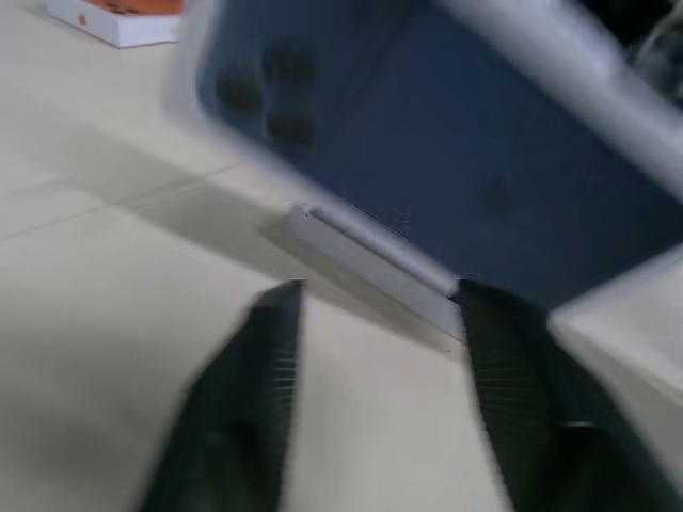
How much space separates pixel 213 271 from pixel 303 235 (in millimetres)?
67

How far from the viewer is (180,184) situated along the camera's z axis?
0.288 metres

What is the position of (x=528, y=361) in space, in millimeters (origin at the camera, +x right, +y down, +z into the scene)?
(31, 17, 68)

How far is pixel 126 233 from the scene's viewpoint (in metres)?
0.238

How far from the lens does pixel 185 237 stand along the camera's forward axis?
0.814 ft

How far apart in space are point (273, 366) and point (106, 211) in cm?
22.2

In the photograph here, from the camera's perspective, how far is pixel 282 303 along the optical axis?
86mm

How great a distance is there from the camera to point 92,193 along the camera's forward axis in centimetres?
25.6

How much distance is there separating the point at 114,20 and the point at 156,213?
12.13 inches

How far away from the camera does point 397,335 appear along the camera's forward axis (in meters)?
0.234

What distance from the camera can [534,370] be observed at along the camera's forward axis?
2.62 inches

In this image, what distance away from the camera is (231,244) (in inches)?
10.04

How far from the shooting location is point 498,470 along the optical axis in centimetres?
7.6

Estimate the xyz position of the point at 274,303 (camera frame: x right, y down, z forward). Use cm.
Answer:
(-1.3, 0.9, 8.5)

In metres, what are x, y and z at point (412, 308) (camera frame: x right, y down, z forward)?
(0.044, 0.029, 0.253)
